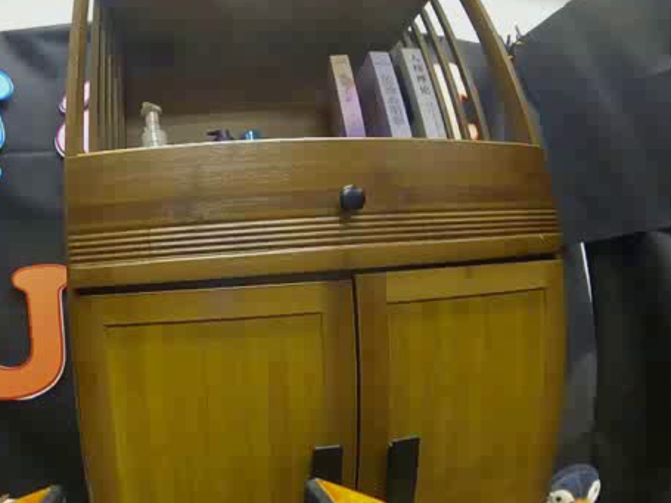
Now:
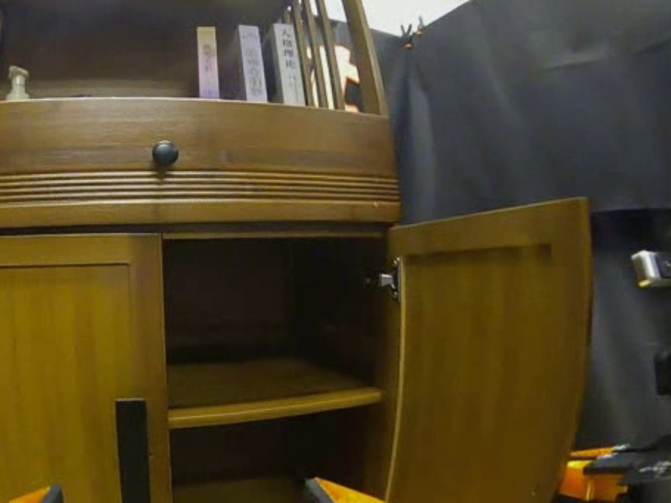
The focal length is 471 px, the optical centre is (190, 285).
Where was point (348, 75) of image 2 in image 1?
[462, 93]
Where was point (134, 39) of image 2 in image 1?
[260, 69]
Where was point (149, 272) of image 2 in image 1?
[341, 320]
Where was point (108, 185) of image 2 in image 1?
[294, 232]
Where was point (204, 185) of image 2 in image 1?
[386, 228]
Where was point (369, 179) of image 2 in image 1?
[532, 211]
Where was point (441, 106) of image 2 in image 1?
[552, 118]
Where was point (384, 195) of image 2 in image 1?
[546, 226]
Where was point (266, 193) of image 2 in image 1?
[445, 234]
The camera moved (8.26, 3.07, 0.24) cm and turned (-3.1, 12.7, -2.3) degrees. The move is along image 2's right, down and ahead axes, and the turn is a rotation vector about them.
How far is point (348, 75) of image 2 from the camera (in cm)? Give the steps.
Match in image 1: (462, 93)
Lens distortion: too large to triangulate
Depth: about 105.0 cm
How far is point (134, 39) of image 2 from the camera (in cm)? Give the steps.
Match in image 1: (260, 69)
Lens distortion: too large to triangulate
Depth: about 78.2 cm
